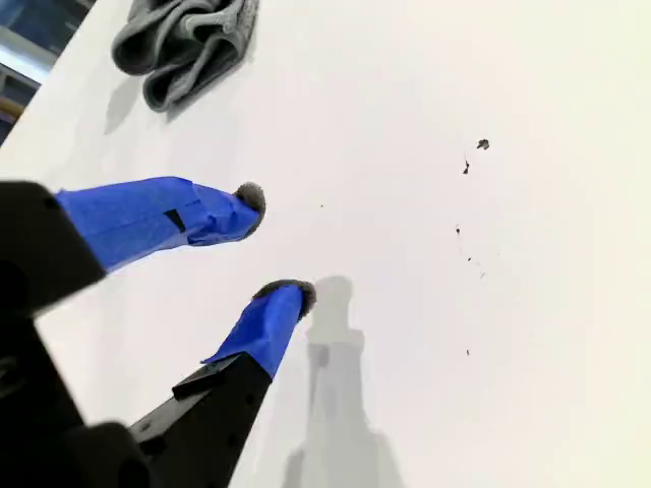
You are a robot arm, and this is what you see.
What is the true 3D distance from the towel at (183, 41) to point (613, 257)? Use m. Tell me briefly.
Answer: Around 0.305 m, point to point.
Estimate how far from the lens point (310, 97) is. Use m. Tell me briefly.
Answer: Somewhere near 0.212 m.
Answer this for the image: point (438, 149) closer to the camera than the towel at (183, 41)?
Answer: Yes.
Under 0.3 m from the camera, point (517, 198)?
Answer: Yes.
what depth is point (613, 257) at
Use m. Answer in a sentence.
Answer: The camera is 0.107 m from point (613, 257).
